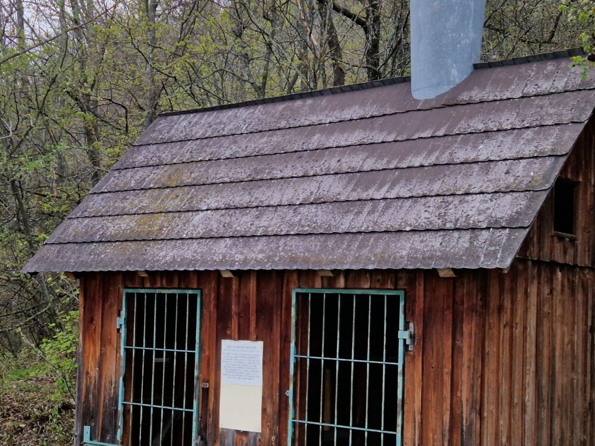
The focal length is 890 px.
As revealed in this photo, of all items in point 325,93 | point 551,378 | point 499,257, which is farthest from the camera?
point 325,93

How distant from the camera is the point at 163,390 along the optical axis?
21.3 ft

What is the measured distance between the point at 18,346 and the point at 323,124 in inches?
346

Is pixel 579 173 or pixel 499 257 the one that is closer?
pixel 499 257

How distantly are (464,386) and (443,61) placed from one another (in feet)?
8.10

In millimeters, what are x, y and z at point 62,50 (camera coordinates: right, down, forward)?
(-3420, -2519, 12856)

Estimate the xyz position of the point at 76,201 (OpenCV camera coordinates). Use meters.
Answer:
(-3.10, -0.31, 12.40)

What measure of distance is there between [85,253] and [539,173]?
3.67 meters

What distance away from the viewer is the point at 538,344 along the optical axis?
5744mm

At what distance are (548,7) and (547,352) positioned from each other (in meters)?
9.41

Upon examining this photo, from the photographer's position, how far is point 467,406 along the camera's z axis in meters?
5.22

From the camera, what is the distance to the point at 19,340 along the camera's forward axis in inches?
545

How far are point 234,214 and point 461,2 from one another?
2.26 m

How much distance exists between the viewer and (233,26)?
13.6 m

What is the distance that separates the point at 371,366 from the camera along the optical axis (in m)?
7.64

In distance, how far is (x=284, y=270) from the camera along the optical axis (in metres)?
5.97

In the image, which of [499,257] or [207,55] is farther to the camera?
[207,55]

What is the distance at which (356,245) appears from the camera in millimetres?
5568

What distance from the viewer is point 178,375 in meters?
7.73

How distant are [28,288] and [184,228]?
6855 millimetres

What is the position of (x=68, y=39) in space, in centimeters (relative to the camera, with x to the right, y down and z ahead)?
(-332, -265, 1279)

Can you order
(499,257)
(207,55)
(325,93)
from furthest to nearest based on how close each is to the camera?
(207,55), (325,93), (499,257)

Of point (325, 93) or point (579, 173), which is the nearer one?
point (579, 173)
